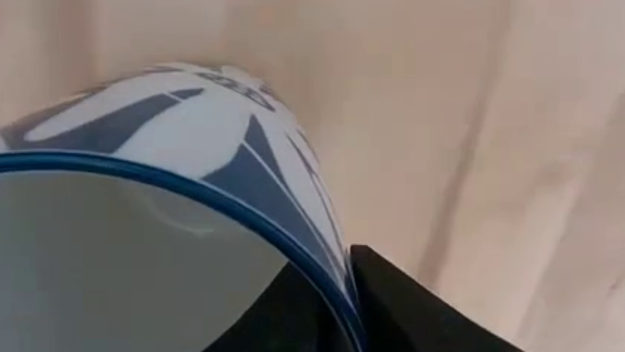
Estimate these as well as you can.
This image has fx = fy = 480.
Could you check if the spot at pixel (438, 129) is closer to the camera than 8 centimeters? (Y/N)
N
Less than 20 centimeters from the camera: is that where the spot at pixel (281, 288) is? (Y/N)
Y
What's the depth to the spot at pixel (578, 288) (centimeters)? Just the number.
21.4
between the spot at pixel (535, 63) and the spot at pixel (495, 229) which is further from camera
spot at pixel (495, 229)
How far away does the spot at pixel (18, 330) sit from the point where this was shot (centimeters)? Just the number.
11.0
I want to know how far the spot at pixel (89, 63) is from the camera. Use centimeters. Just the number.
15.6
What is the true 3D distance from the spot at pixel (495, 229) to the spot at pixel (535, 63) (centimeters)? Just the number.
6.7
